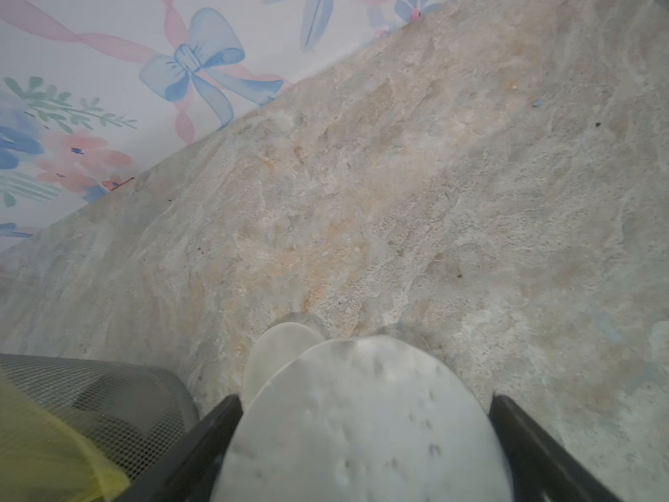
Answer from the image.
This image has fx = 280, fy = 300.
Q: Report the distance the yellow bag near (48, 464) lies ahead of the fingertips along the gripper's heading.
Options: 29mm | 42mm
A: 29mm
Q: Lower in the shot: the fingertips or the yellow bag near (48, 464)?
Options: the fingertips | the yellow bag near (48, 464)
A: the yellow bag near (48, 464)
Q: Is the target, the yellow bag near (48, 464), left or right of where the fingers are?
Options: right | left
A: left
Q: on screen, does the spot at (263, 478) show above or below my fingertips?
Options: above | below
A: below
